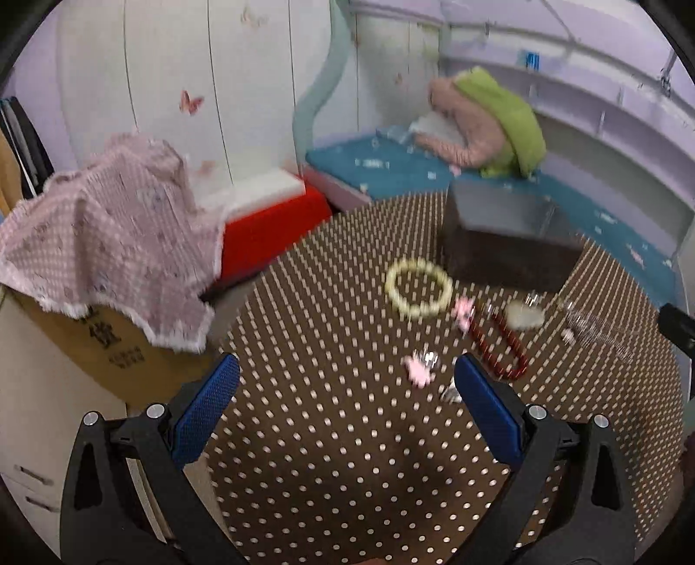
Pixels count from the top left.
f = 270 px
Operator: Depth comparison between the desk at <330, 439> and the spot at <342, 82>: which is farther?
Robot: The spot at <342, 82>, it's more distant.
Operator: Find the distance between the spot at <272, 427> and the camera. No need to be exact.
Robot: The depth is 16 cm.
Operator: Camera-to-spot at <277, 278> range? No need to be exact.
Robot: The camera is 27 cm from the spot at <277, 278>.
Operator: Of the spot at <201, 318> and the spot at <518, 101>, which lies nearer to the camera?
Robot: It's the spot at <201, 318>.
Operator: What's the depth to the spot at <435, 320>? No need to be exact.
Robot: The spot at <435, 320> sits about 22 cm away.
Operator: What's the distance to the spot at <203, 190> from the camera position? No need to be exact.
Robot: Its depth is about 115 cm.
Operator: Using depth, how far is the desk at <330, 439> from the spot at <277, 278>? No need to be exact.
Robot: Close to 17 cm.
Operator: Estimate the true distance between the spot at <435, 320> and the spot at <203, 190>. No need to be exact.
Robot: About 132 cm, straight-line.
